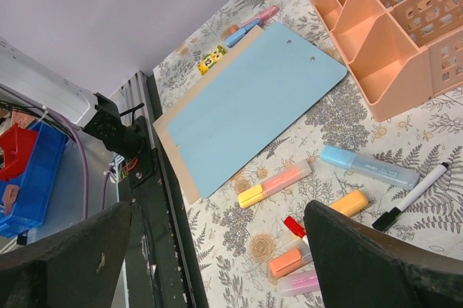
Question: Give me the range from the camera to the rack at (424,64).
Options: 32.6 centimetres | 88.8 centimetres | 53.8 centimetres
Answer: 32.6 centimetres

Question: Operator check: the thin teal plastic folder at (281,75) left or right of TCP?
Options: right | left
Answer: right

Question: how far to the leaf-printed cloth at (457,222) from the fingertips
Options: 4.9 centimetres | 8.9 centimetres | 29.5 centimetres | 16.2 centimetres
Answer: 29.5 centimetres

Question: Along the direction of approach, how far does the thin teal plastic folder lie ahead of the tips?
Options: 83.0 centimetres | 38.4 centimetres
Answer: 38.4 centimetres

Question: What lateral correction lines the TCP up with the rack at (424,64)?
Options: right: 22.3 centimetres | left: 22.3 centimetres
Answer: right: 22.3 centimetres

